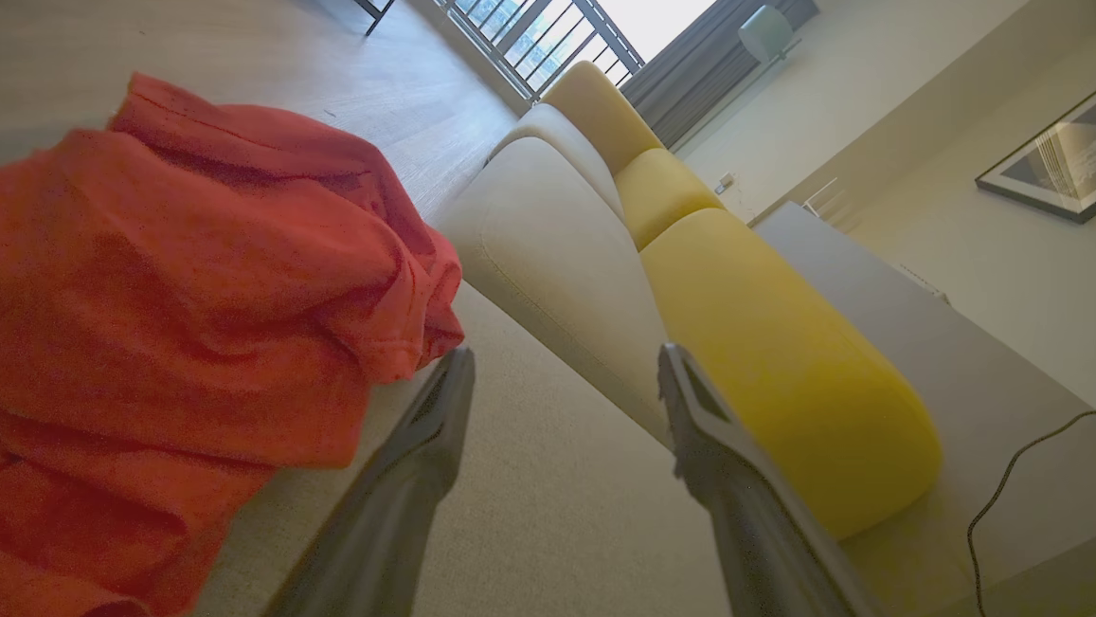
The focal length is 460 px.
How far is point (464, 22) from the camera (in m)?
3.465
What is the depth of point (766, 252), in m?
1.272
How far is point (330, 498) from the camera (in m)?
0.217
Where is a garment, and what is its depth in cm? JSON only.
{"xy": [165, 290], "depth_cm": 13.8}
